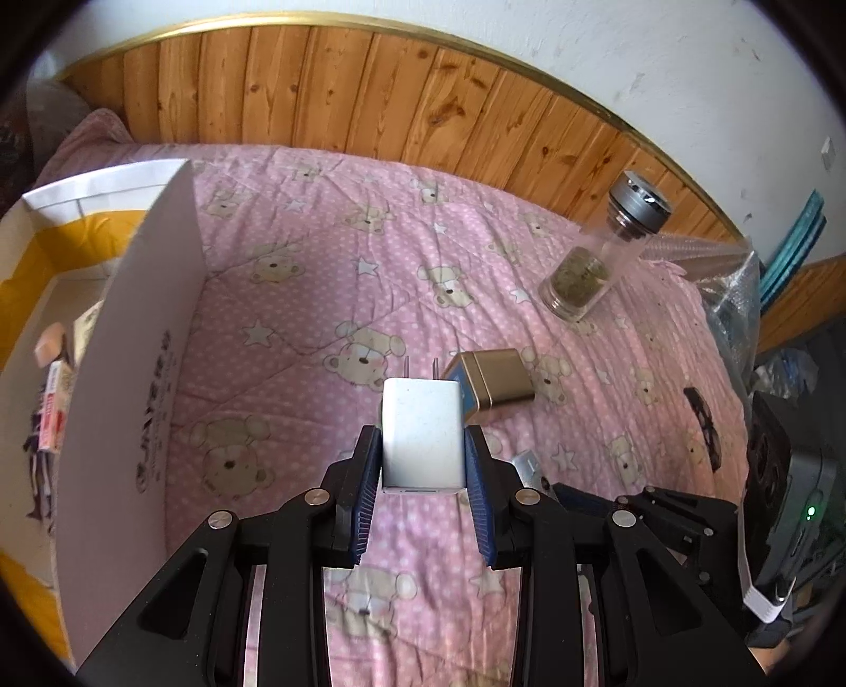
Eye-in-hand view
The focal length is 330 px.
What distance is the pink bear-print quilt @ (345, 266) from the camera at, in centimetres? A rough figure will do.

approx. 30 centimeters

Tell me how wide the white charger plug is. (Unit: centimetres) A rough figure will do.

approx. 3 centimeters

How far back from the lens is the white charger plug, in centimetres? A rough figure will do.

approx. 12 centimeters

